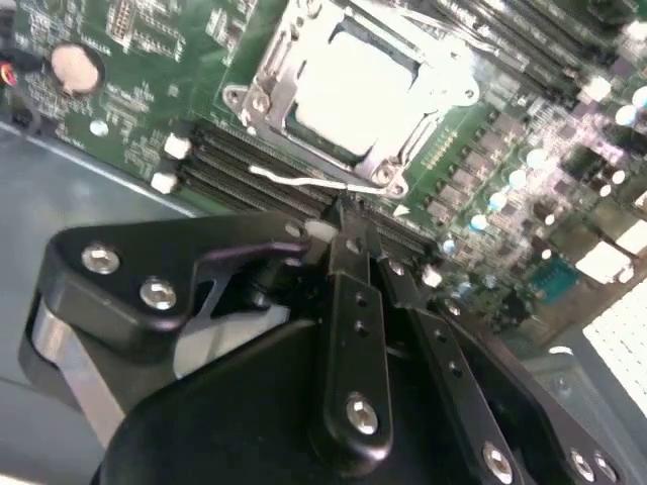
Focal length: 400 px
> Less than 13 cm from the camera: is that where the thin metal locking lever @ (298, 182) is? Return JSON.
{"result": false}
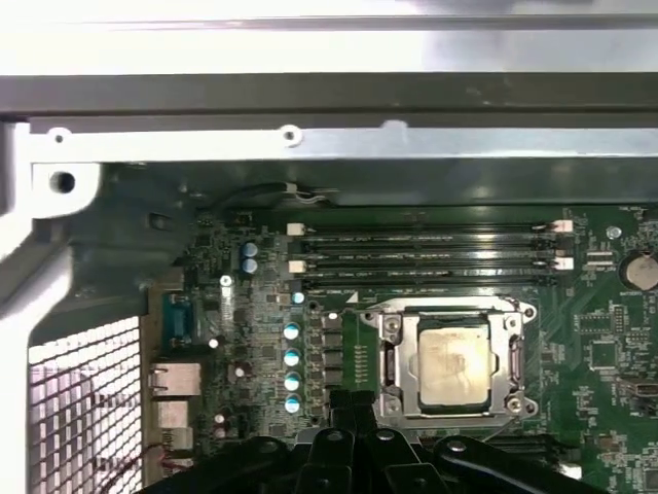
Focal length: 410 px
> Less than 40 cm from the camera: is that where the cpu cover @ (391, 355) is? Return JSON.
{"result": true}
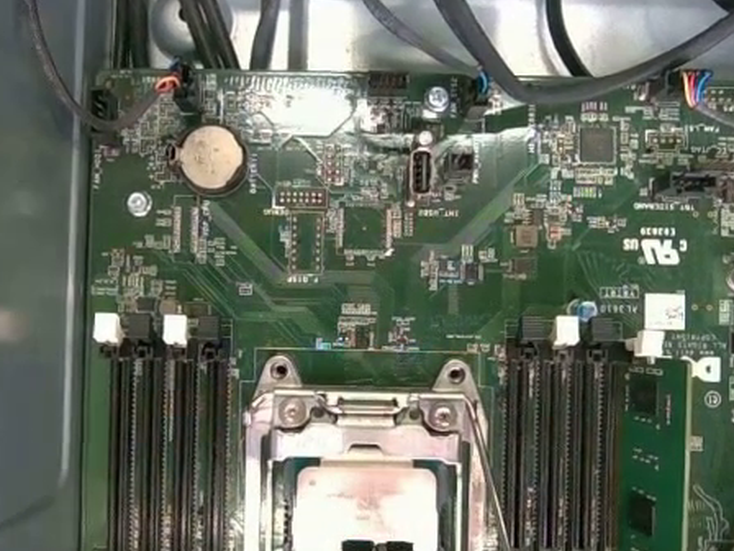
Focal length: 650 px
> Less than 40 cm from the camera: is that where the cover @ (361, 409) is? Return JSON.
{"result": true}
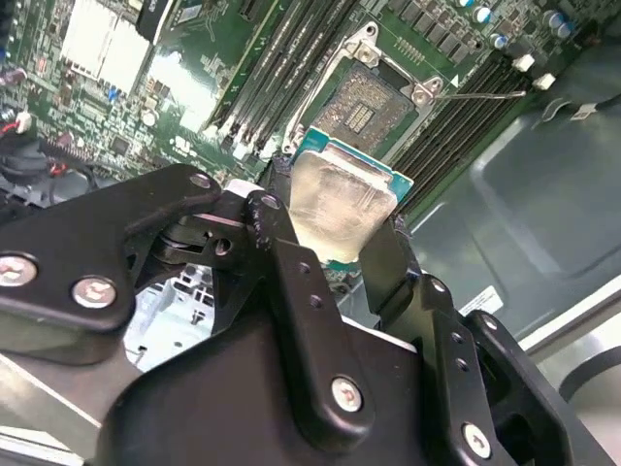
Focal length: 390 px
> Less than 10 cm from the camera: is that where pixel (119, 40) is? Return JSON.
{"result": false}
